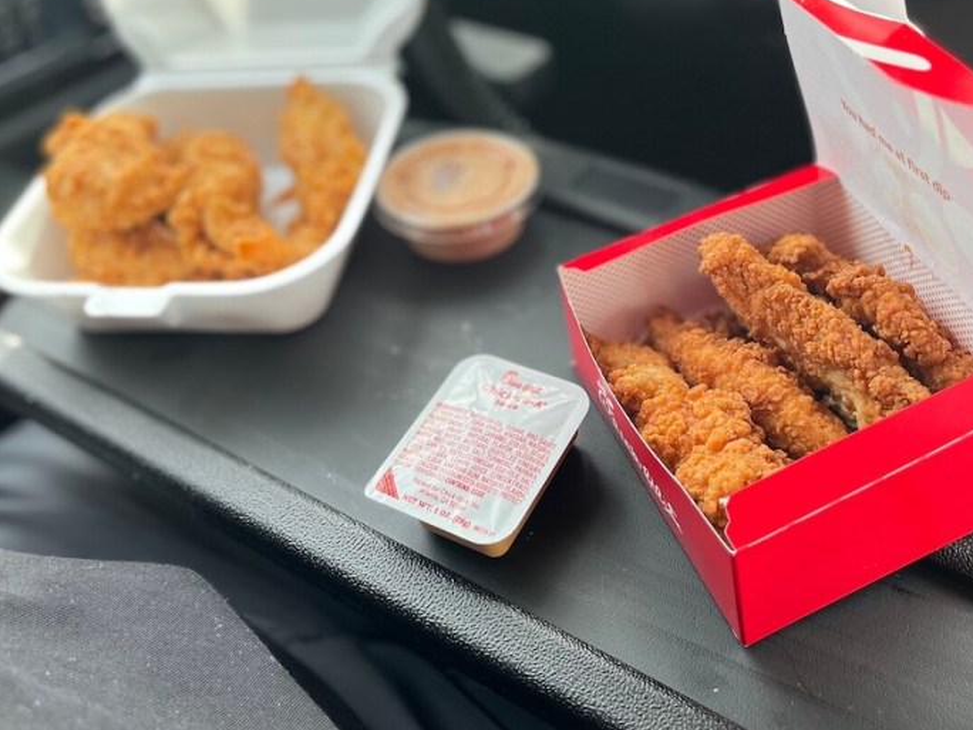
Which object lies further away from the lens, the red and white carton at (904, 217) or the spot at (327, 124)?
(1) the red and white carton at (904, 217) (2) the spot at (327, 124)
2
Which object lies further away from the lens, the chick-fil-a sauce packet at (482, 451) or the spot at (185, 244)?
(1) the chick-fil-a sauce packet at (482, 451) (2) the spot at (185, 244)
2
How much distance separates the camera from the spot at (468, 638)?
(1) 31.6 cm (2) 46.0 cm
2
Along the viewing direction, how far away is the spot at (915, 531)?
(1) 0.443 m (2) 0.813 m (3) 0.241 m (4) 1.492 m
1
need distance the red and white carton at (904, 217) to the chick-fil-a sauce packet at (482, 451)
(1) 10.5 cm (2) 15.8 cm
2
